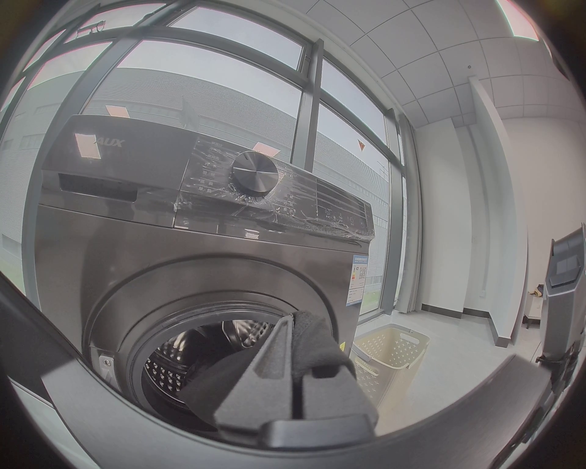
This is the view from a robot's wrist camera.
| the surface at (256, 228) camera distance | 0.2 meters. |
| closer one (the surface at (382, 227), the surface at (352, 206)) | The surface at (352, 206). |
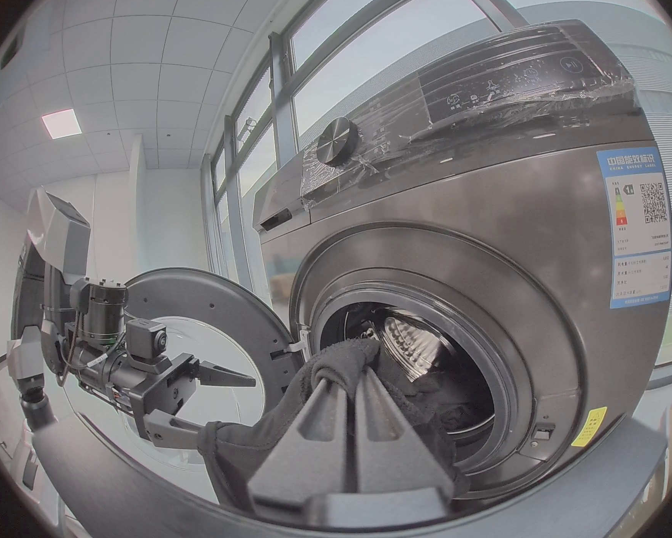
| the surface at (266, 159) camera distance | 1.8 meters. |
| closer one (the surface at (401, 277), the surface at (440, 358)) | The surface at (401, 277). |
